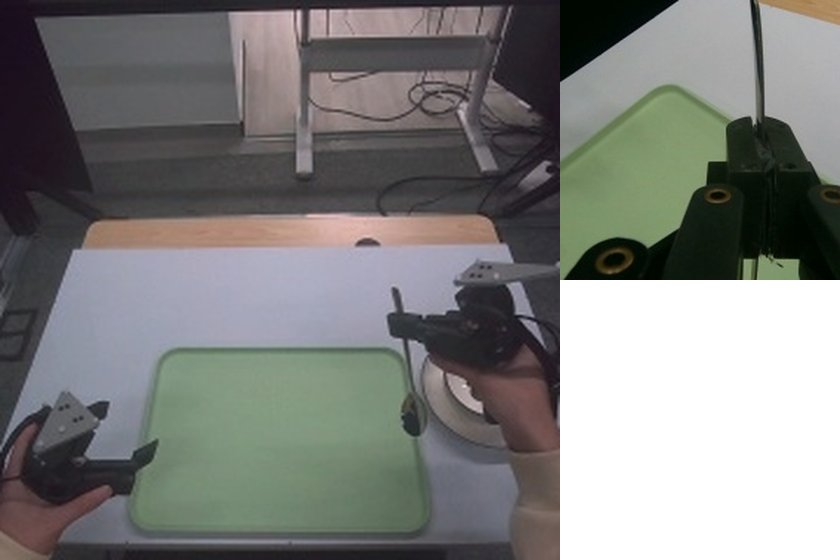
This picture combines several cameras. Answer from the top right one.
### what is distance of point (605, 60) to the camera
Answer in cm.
57.8 cm.

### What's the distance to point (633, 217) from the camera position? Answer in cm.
35.5 cm.

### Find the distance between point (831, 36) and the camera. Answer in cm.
43.2 cm.

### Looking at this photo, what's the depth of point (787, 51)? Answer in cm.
44.3 cm.

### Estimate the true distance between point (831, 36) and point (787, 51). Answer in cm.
6.5 cm.

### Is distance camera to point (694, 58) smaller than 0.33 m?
No.

